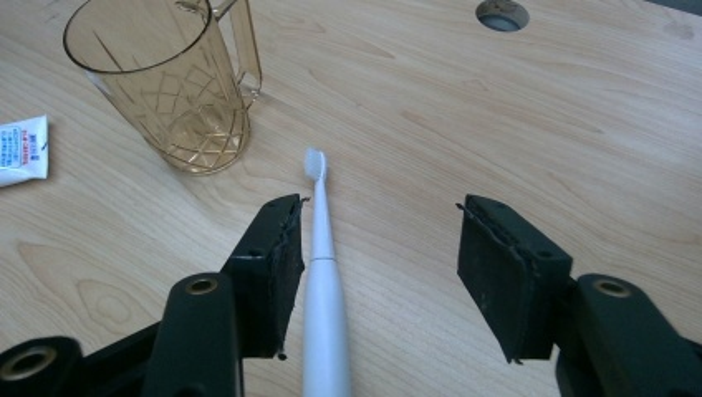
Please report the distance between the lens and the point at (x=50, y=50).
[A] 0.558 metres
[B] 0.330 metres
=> B
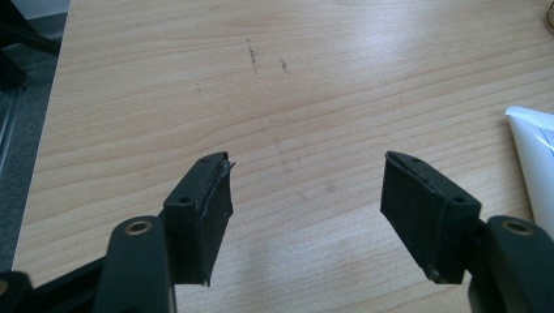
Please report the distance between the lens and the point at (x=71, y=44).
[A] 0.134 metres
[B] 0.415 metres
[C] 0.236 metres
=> C
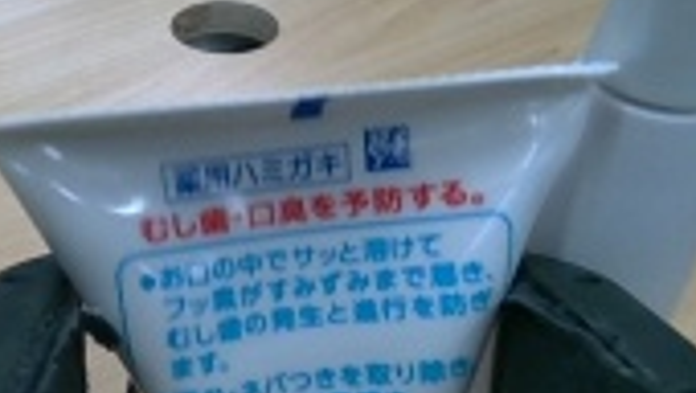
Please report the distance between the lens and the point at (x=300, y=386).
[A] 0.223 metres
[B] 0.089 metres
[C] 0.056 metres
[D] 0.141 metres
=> B
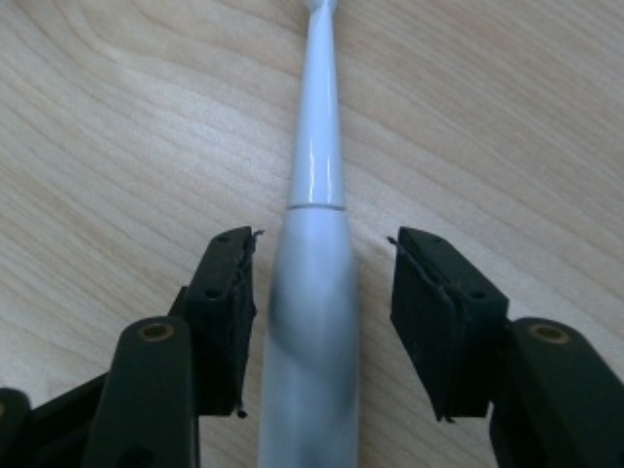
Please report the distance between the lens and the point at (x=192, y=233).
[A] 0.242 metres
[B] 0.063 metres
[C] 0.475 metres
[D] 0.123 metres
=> D
